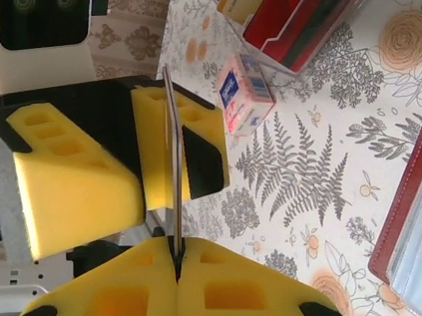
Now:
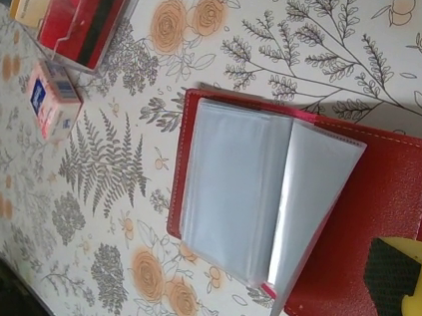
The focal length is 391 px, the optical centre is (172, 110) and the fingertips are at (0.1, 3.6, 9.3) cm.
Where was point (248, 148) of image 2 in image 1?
out of view
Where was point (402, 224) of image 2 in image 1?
out of view
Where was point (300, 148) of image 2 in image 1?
out of view
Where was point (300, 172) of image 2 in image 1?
out of view
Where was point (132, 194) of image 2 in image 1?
[323, 213]
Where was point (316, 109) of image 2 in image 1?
out of view
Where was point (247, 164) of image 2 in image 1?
out of view
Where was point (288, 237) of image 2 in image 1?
out of view
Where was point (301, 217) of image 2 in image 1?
out of view
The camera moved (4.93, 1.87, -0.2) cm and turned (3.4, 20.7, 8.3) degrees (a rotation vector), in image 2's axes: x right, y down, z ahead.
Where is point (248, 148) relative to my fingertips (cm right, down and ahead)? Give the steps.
In image 1: out of view, so can't triangulate
Depth ≈ 21.8 cm
Right of the camera = (x - centre x) × depth / focal length = (248 - 172) × 21.8 / 391 = 4.2 cm
Down from the camera = (y - centre y) × depth / focal length = (148 - 110) × 21.8 / 391 = 2.1 cm
From the fingertips = (right, down, depth) - fingertips = (4.2, 2.1, 21.8) - (0.1, 3.6, 9.3) = (4.1, -1.5, 12.5) cm
Between the fingers? no
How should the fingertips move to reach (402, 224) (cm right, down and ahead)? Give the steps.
In image 1: out of view, so can't triangulate
Depth ≈ 16.2 cm
Right of the camera ≈ 9.7 cm
Down from the camera ≈ 4.8 cm
From the fingertips = (right, down, depth) - fingertips = (9.7, 4.8, 16.2) - (0.1, 3.6, 9.3) = (9.6, 1.2, 6.9) cm
Between the fingers? no
